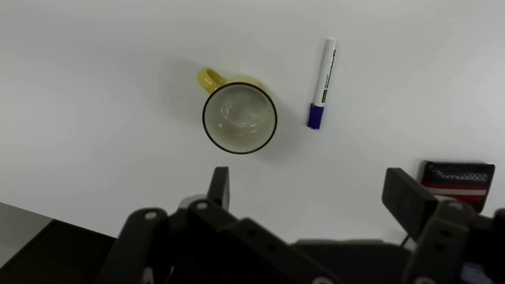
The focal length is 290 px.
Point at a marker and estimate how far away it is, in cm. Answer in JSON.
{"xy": [330, 50], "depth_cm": 40.5}
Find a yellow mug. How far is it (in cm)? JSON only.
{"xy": [239, 115], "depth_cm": 45.0}
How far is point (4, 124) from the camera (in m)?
0.484
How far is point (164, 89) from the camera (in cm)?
44.5
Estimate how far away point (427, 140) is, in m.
0.458
